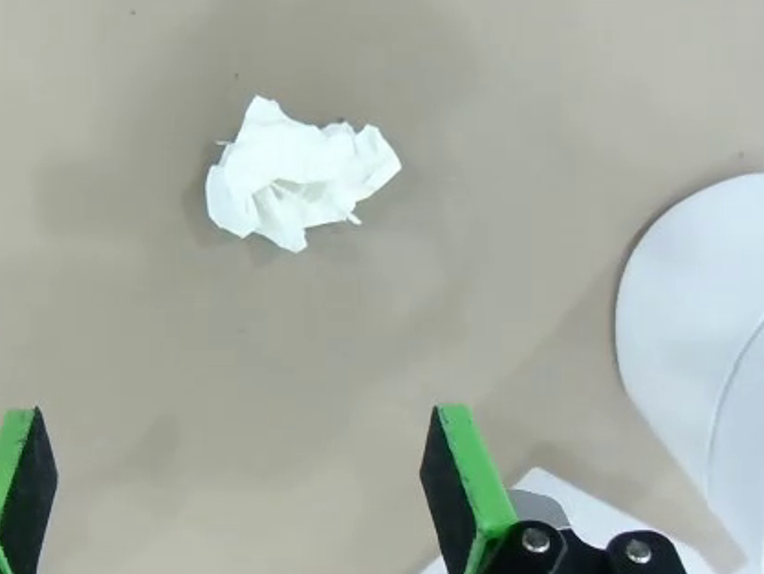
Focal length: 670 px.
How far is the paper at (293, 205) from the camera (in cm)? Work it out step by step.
Physical size: about 4.8 cm
Edges: (281, 249), (316, 127)
Size in the image = sqrt((316 - 281)^2 + (249 - 127)^2) = 127 px
Distance = focal length * physical size / size in the image = 670 * 4.8 / 127 = 25.3 cm
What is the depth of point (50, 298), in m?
0.27
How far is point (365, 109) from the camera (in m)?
0.25
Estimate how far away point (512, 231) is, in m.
0.28
